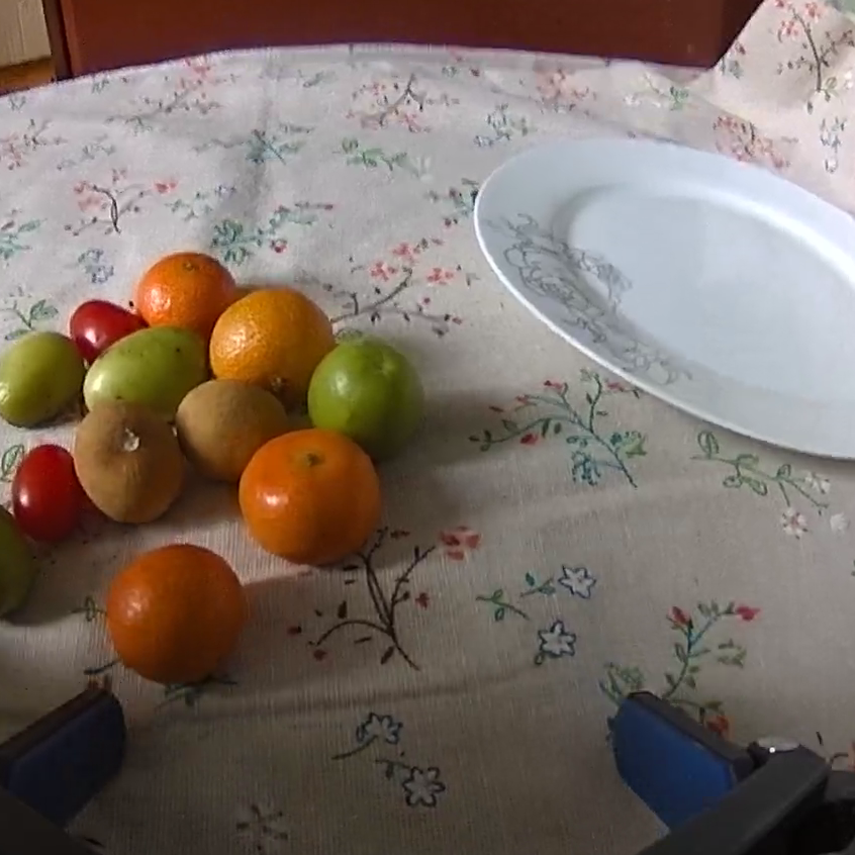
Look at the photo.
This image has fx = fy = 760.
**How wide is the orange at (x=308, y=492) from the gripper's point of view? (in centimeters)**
3.2

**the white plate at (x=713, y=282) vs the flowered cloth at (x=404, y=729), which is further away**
white plate

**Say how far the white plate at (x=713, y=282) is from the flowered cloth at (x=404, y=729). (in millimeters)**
207

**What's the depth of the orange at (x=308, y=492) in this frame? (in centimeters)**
16.6

